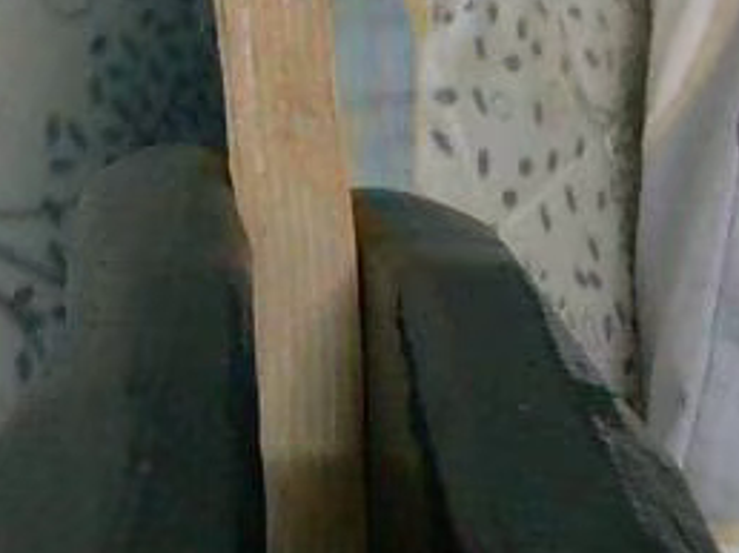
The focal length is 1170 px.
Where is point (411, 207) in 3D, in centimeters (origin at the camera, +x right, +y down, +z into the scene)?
(0.3, -0.5, 8.9)

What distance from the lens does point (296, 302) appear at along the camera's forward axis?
3.12 inches

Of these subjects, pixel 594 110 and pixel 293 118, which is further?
pixel 594 110

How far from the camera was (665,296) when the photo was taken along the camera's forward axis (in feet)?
1.036

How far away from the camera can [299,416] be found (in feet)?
0.253

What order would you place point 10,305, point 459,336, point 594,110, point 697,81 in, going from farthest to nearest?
1. point 697,81
2. point 594,110
3. point 10,305
4. point 459,336

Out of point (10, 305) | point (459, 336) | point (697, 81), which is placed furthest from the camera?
point (697, 81)

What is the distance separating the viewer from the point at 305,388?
0.078 meters

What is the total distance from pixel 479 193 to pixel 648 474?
184 mm

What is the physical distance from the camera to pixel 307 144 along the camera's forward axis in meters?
0.085

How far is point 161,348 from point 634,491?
2.6 centimetres

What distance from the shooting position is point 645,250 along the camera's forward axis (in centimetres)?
31.5

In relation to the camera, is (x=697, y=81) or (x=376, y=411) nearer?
(x=376, y=411)

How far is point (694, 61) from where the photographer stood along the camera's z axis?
357 millimetres

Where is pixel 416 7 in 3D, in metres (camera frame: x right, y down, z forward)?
(0.010, -0.056, 0.241)

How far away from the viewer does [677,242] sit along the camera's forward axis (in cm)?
32.7

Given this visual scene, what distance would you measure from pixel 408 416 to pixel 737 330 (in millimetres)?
297

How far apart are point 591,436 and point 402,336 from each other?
1.2 cm

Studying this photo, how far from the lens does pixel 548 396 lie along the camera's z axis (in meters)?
0.070

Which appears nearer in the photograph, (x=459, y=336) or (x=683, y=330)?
(x=459, y=336)

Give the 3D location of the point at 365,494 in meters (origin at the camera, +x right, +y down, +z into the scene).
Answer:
(0.000, 0.014, 0.078)
